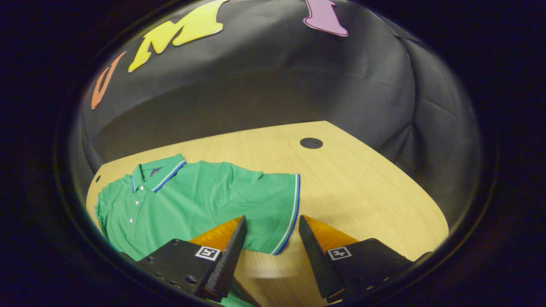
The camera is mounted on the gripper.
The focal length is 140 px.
How far does the surface at x=325, y=100 lie from the point of view of this shot? No need to be exact. ~35cm
Quick check: how far is the table near x=362, y=183 from the surface at x=242, y=178? No need to be exact. ~20cm
How far back from the lens is the surface at x=177, y=77? No need to be exact. ~21cm
